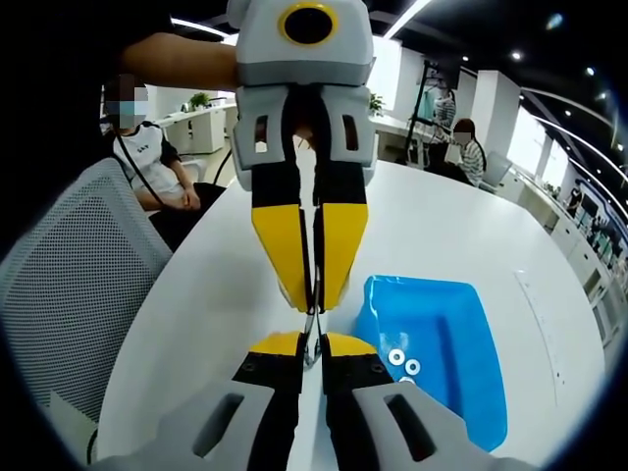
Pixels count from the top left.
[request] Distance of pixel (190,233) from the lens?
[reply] 26.1 cm
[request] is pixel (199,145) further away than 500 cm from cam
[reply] no
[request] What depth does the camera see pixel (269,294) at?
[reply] 20.3 cm
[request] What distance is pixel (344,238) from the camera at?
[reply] 8.7 cm
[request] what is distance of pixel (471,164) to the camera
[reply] 151.5 cm
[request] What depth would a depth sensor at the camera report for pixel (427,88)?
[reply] 122.2 cm
